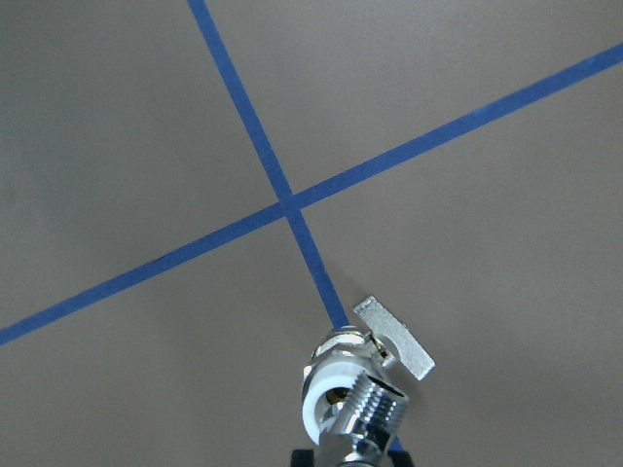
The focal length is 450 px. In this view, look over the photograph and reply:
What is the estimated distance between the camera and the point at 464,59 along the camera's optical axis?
26.8 cm

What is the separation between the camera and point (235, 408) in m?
0.292

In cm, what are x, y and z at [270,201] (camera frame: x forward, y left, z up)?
(28.7, 2.6, 1.9)

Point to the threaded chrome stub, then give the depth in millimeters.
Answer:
(377, 410), 155 millimeters

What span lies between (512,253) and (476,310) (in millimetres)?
40

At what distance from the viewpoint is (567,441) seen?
0.861 feet

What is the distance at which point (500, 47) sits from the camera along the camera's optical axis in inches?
10.43

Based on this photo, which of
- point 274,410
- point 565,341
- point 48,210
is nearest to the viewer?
point 565,341

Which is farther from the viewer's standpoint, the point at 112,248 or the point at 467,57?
the point at 112,248

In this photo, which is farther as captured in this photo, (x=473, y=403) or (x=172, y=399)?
(x=172, y=399)

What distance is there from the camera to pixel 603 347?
0.850 feet

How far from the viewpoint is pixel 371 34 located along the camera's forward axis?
0.905 feet

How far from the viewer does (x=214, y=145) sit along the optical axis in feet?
0.956

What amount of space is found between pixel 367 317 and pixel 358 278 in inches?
0.96

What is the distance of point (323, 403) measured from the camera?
19.2cm

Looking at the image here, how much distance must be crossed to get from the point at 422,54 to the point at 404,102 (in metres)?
0.030

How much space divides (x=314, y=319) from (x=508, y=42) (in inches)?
8.01

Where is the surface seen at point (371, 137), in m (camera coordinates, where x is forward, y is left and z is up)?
(0.277, -0.037, 0.058)

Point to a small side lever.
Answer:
(394, 337)
